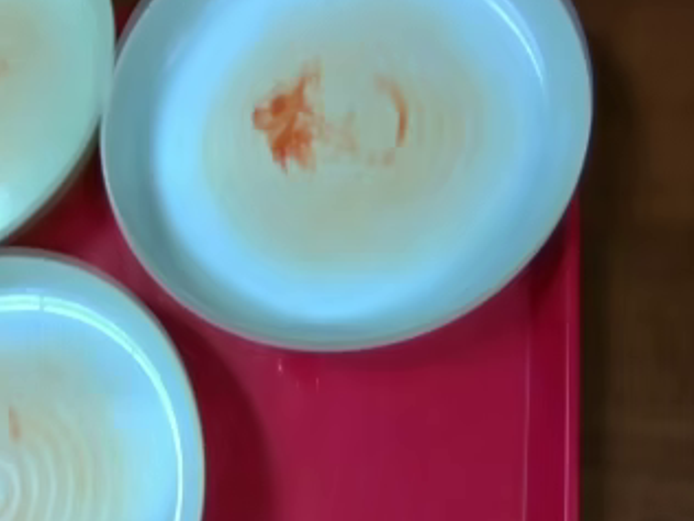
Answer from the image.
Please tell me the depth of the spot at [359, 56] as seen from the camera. 11.6 in
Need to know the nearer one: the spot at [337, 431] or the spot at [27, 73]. The spot at [337, 431]
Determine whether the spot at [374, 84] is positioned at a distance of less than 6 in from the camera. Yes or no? No
